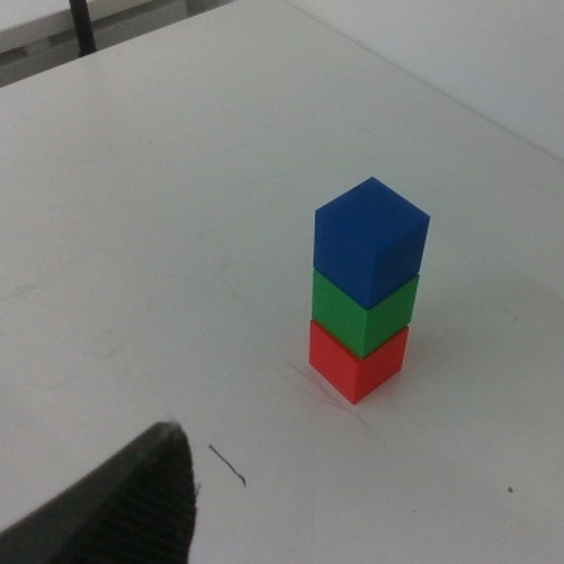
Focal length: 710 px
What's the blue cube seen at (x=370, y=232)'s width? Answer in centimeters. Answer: Around 7.2 centimeters across.
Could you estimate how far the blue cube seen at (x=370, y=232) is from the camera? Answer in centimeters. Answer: I'd say 41.4 centimeters.
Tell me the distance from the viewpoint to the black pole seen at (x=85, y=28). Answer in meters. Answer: I'd say 0.854 meters.
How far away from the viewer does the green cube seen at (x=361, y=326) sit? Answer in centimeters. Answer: It's 45.0 centimeters away.
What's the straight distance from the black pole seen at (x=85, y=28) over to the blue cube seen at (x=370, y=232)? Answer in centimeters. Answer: About 62.0 centimeters, straight-line.
